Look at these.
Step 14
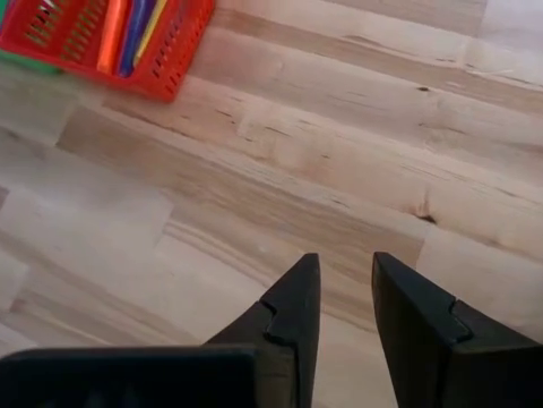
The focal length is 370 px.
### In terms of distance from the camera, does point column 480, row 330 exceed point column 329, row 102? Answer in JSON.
{"result": false}

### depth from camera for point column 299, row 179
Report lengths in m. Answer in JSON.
{"result_m": 0.253}

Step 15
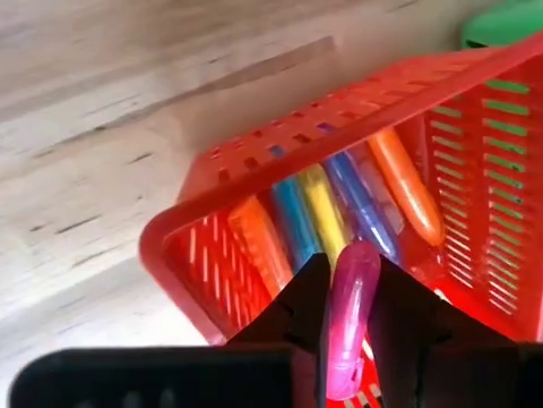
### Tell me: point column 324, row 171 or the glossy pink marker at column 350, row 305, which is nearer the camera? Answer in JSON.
{"result": "glossy pink marker at column 350, row 305"}

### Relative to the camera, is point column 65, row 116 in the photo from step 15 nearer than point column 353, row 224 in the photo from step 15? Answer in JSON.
{"result": true}

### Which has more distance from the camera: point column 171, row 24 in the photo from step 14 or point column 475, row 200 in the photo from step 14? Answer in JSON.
{"result": "point column 171, row 24 in the photo from step 14"}

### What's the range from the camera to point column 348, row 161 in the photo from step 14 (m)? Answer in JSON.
{"result_m": 0.246}

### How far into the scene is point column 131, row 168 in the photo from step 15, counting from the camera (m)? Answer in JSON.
{"result_m": 0.126}

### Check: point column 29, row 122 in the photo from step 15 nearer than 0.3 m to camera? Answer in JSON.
{"result": true}

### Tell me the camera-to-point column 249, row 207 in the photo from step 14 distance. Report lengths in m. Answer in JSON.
{"result_m": 0.258}

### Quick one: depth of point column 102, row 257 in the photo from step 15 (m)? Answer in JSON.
{"result_m": 0.138}

